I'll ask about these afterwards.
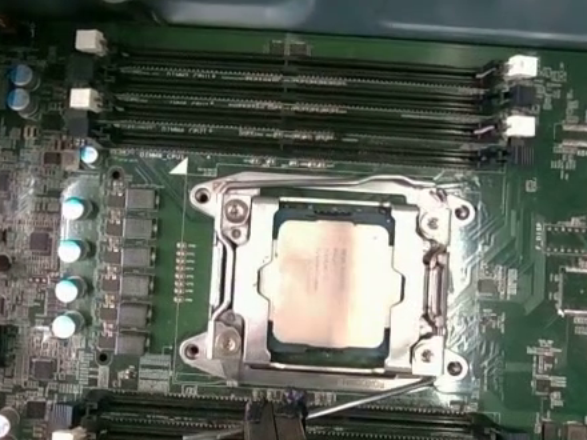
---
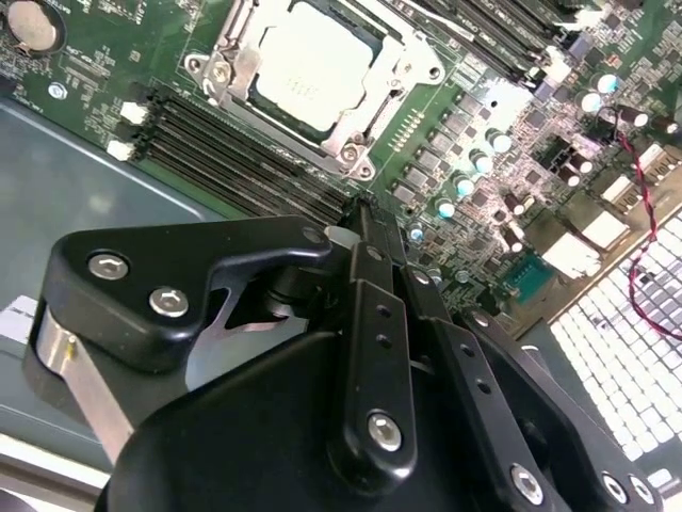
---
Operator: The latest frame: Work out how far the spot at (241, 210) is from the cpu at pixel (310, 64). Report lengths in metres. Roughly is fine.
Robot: 0.09 metres.
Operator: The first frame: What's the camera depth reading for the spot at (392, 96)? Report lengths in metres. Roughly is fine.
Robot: 0.20 metres.
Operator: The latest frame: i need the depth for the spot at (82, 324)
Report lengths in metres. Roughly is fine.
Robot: 0.07 metres.
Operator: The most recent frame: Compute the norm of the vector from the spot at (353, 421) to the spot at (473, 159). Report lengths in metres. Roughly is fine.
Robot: 0.17 metres.
